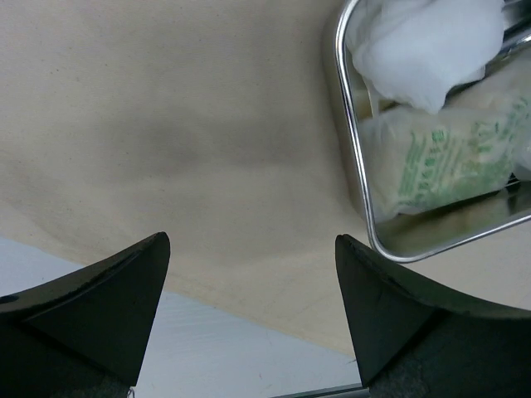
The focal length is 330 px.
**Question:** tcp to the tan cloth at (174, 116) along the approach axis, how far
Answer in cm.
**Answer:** 7.5

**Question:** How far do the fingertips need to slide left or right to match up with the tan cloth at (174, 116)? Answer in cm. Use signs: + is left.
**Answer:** +4.8

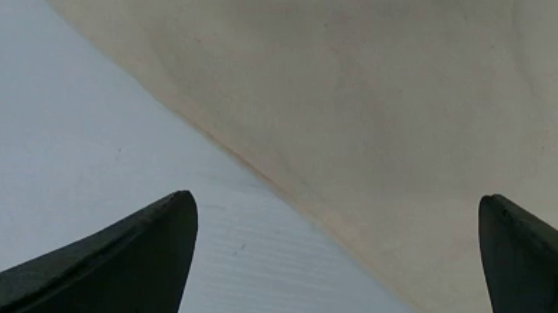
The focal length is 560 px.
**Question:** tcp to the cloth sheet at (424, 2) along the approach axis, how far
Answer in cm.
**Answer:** 10.3

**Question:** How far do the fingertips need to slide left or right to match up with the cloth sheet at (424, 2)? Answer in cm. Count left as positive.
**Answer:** -3.0

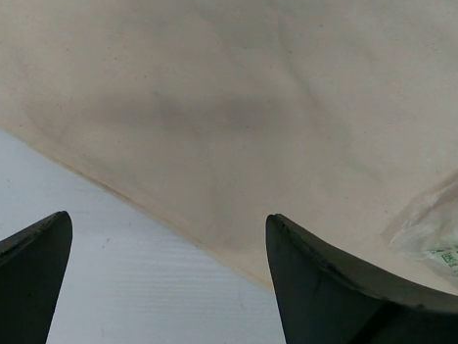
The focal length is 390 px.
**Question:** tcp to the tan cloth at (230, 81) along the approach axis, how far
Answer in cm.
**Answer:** 9.8

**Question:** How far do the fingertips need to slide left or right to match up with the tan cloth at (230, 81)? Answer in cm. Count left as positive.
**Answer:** -3.1

